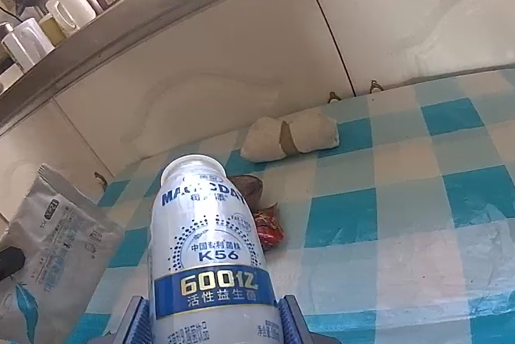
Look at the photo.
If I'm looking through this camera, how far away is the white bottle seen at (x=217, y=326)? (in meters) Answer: 0.094 meters
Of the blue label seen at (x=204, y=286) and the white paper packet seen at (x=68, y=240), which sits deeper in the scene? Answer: the white paper packet
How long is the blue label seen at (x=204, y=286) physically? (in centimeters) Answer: 3.5 centimeters
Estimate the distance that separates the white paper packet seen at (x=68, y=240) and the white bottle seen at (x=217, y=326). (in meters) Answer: 0.218 meters
